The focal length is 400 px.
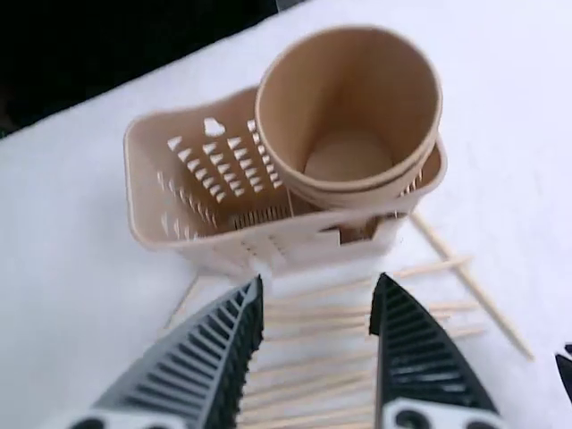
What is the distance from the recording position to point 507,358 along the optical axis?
0.29m

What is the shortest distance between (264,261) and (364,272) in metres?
0.09

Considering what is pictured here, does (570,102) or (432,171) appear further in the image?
(570,102)

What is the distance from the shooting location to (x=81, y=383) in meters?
0.33

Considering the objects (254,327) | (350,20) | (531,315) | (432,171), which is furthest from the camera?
(350,20)

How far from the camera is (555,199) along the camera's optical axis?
32.4cm

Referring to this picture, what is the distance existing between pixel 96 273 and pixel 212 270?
0.10 metres

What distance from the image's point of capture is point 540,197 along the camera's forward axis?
32.6 centimetres

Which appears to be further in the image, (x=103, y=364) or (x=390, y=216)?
(x=103, y=364)

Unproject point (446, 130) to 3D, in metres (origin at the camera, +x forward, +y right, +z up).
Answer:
(0.353, 0.139, 0.075)

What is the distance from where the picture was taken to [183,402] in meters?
0.08

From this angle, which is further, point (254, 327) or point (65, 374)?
point (65, 374)

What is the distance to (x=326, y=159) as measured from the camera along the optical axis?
235mm

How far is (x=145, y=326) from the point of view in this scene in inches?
13.18

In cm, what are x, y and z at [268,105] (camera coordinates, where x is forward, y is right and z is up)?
(18.1, -0.8, 4.9)

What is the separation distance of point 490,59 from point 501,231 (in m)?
0.16

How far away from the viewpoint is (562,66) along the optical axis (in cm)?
35.7

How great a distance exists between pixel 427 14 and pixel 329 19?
0.310 feet

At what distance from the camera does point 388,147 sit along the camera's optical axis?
22.6 centimetres

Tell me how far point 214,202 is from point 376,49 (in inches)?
6.87

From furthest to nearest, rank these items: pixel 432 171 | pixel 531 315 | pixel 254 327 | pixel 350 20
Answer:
pixel 350 20
pixel 531 315
pixel 432 171
pixel 254 327

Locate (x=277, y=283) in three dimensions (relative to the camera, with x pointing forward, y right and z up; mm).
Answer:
(332, -8, -56)

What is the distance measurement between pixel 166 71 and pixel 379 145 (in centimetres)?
27.4
